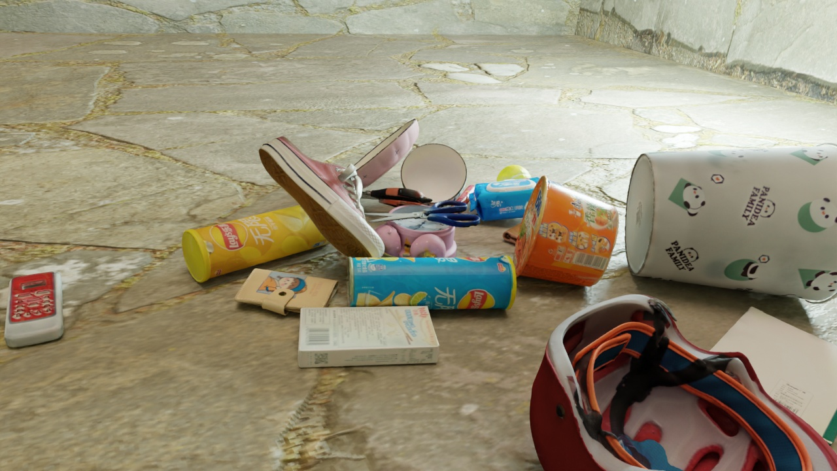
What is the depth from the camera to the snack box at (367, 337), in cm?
69.9
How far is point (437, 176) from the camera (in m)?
1.04
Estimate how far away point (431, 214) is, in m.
0.87
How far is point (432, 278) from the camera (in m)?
0.73
